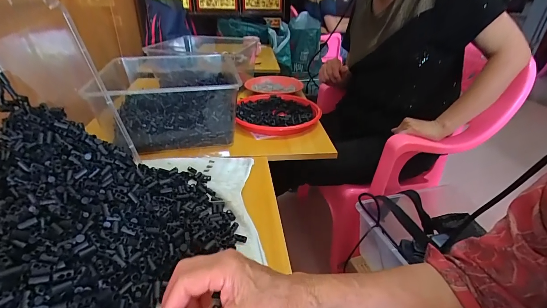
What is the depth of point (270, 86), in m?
1.020
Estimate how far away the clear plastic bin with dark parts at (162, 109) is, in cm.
67.0
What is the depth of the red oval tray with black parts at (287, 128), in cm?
80.7
